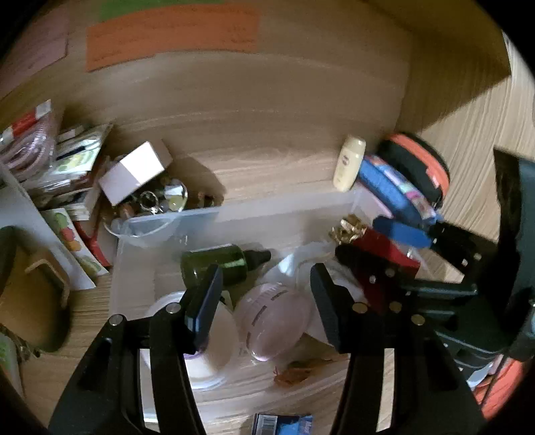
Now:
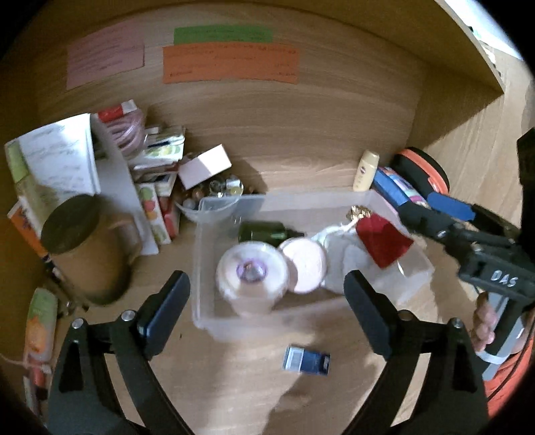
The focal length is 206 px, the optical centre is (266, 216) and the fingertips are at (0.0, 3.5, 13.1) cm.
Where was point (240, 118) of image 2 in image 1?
[183, 104]
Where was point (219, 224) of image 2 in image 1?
[158, 247]
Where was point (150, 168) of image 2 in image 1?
[56, 188]
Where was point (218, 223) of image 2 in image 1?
[157, 246]
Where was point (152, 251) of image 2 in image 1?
[88, 286]
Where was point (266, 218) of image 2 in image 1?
[218, 237]
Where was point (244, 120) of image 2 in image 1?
[188, 105]
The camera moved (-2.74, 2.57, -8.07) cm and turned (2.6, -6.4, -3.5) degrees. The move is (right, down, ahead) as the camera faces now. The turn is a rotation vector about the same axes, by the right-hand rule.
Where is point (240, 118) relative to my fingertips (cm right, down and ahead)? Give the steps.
Same point in image 1: (183, 104)
Lens distortion: too large to triangulate
Depth by eye ≈ 29.9 cm
Right of the camera ≈ -4.2 cm
Down from the camera ≈ -15.5 cm
From the fingertips = (right, down, depth) - fingertips = (-4.2, -15.5, 29.9) - (0.0, 3.5, 13.1) = (-4.2, -19.0, 16.8) cm
Between the fingers? no
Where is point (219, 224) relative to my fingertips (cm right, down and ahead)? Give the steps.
Same point in image 1: (158, 247)
Lens distortion: too large to triangulate
Depth by eye ≈ 28.6 cm
Right of the camera ≈ -6.7 cm
Down from the camera ≈ 1.0 cm
From the fingertips = (right, down, depth) - fingertips = (-6.7, 1.0, 28.6) - (0.0, 3.5, 13.1) = (-6.7, -2.5, 15.5) cm
Between the fingers? no
